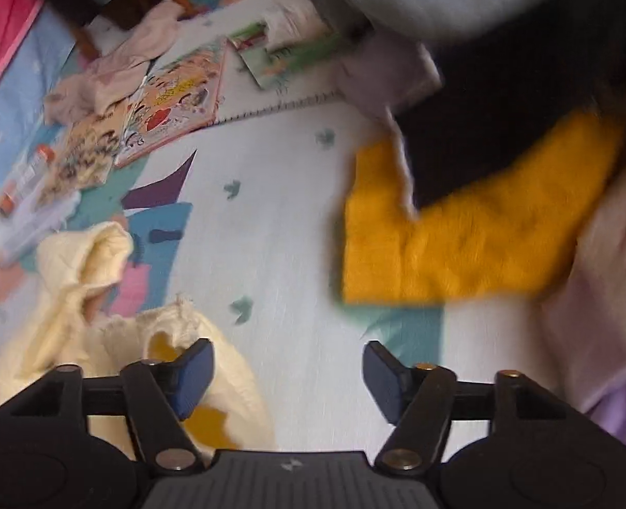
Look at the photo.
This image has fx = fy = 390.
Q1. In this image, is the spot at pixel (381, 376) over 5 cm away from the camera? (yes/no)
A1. Yes.

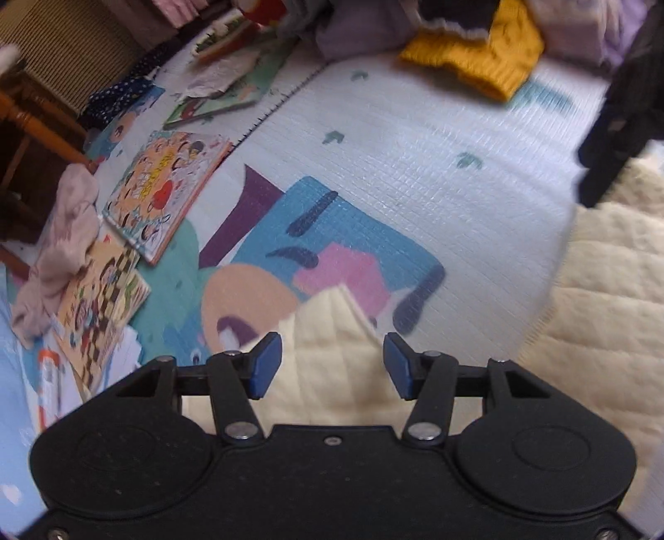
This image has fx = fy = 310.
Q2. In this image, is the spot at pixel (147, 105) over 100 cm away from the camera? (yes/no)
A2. No.

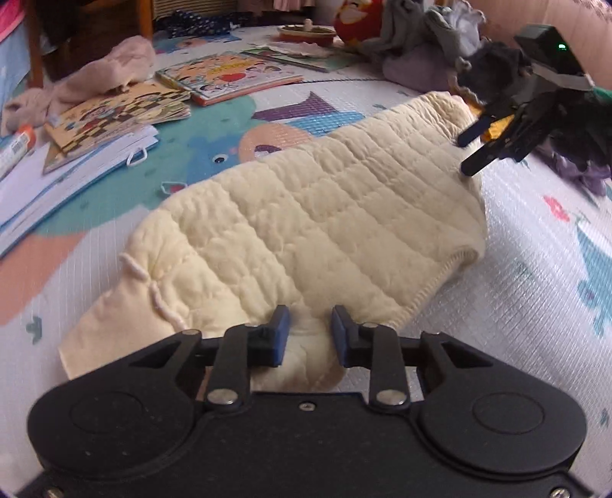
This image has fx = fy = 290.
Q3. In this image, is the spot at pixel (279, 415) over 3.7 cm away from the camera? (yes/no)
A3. Yes.

